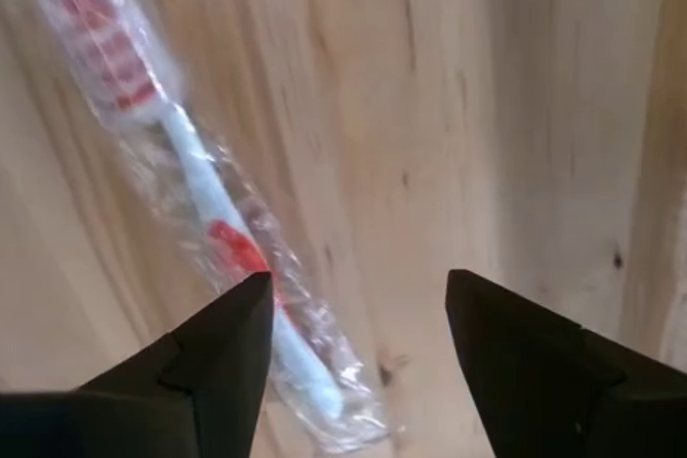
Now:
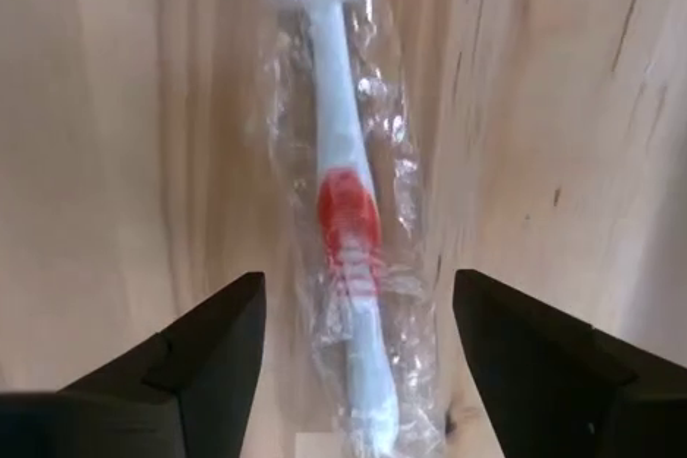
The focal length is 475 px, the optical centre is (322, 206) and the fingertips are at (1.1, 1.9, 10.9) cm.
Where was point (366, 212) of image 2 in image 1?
[249, 249]
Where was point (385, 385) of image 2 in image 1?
[311, 361]
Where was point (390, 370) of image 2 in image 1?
[310, 347]
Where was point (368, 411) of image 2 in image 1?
[300, 383]
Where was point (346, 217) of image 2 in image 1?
[236, 254]
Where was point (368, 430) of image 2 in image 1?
[308, 398]
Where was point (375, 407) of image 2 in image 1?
[307, 379]
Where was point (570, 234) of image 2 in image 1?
[428, 205]
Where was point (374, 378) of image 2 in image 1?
[296, 356]
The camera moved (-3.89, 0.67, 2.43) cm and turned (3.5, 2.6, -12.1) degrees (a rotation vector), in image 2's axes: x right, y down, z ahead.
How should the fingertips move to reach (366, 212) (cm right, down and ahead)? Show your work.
Same point in image 1: (249, 249)
Lens distortion: small
Without the rotation = (249, 249) rotated by (-3.5, -2.6, 12.1) degrees = (216, 260)
Parallax in x = 216 - 366 = -150 px
Pixels from centre = 216 - 322 = -106 px
Depth = (focal length * move right - pixels from centre * move ahead) / parallax = (475 * (-3.89) - (-106) * 2.43) / (-150) = (-1847.75 - (-257.58)) / (-150) = -1590.17 / (-150) = 10.6 cm
Right of the camera = (x - centre x) * depth / focal length = (366 - 322) * 10.6 / 475 = 1.0 cm
Down from the camera = (y - centre y) * depth / focal length = (212 - 206) * 10.6 / 475 = 0.1 cm
Offset = (right, down, depth) - fingertips = (1.0, 0.1, 10.6) - (1.1, 1.9, 10.9) = (-0.1, -1.8, -0.3) cm
If I closed now, would that point be between the fingertips? maybe
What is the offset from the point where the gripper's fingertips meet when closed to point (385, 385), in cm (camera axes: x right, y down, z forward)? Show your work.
Same point in image 1: (311, 361)
Lens distortion: small
Without the rotation = (311, 361) rotated by (-3.5, -2.6, 12.1) degrees = (253, 386)
Parallax in x = 253 - 385 = -132 px
Pixels from centre = 253 - 322 = -69 px
Depth = (focal length * move right - pixels from centre * move ahead) / parallax = (475 * (-3.89) - (-69) * 2.43) / (-132) = (-1847.75 - (-167.67)) / (-132) = -1680.08 / (-132) = 12.7 cm
Right of the camera = (x - centre x) * depth / focal length = (385 - 322) * 12.7 / 475 = 1.7 cm
Down from the camera = (y - centre y) * depth / focal length = (385 - 206) * 12.7 / 475 = 4.8 cm
Offset = (right, down, depth) - fingertips = (1.7, 4.8, 12.7) - (1.1, 1.9, 10.9) = (0.6, 2.9, 1.8) cm
If I closed now, would that point be between the fingertips? no
